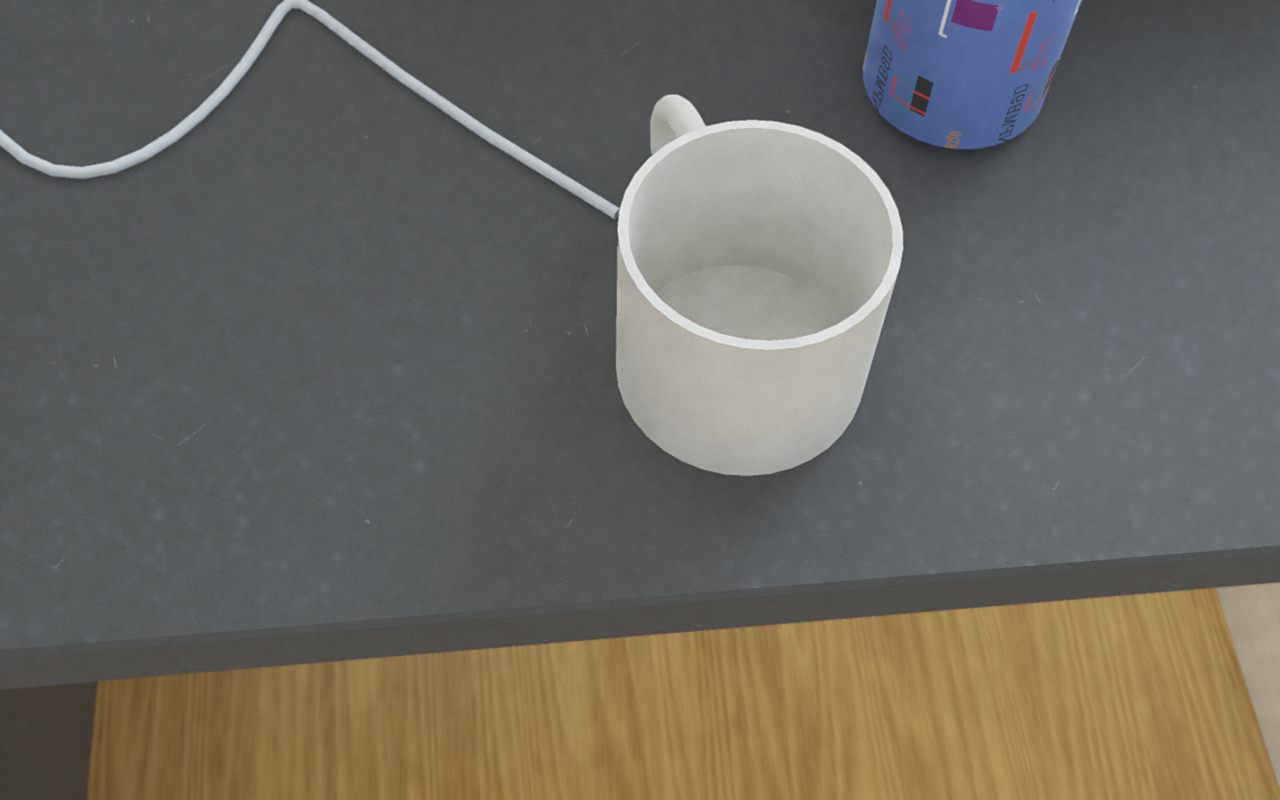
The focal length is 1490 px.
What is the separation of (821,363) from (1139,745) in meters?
1.049

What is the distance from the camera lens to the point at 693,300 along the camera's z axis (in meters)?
0.526

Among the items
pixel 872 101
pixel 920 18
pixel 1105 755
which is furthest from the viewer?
pixel 1105 755

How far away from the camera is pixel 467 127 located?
56.8 cm

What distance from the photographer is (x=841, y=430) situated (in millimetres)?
501

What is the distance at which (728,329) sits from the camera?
0.520 meters

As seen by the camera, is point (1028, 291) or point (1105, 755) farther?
point (1105, 755)

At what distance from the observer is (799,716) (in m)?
1.362

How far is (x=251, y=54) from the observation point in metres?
0.581

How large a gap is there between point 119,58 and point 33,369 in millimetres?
144

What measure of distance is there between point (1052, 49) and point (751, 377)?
18.5 centimetres

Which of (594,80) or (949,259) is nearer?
(949,259)

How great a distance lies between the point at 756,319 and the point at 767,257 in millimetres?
23

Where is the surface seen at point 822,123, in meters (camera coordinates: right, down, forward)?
(0.071, -0.107, 0.575)

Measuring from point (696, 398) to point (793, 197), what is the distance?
8.3 cm

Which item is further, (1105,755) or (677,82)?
(1105,755)

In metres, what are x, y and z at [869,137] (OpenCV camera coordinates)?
(0.088, -0.101, 0.572)

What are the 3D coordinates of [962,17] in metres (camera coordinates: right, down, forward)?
(0.110, -0.130, 0.507)

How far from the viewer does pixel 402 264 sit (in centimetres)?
53.6

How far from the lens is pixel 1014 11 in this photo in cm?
50.1

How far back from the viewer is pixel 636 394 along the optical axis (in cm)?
48.9

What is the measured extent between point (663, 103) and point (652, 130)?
0.063 feet

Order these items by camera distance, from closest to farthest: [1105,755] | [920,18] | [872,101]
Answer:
1. [920,18]
2. [872,101]
3. [1105,755]
